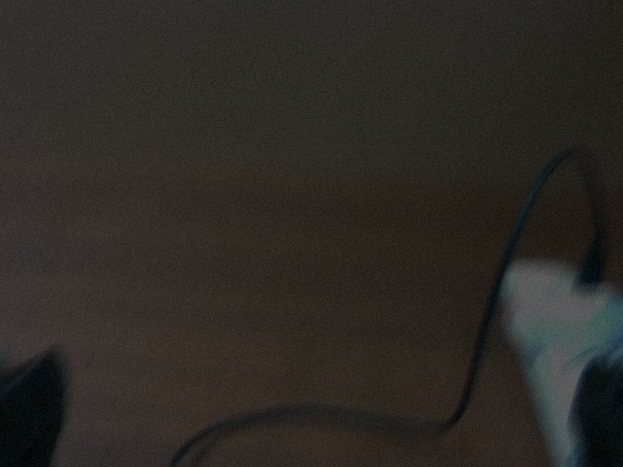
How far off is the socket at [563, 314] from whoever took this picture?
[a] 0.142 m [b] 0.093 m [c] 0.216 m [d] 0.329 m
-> d
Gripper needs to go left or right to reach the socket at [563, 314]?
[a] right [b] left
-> a
